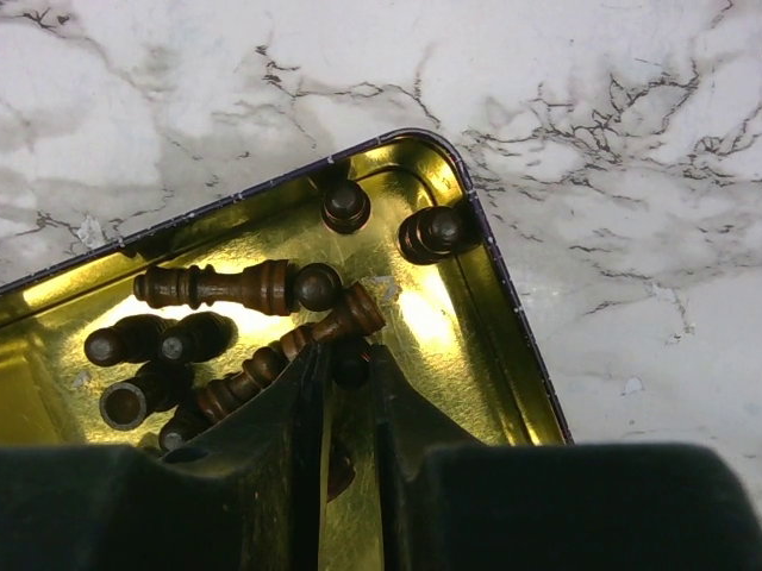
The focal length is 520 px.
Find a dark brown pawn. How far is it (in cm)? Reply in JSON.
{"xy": [125, 342], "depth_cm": 14.7}
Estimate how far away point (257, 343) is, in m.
0.172
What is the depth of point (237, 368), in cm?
17.2
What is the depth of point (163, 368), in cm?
16.0
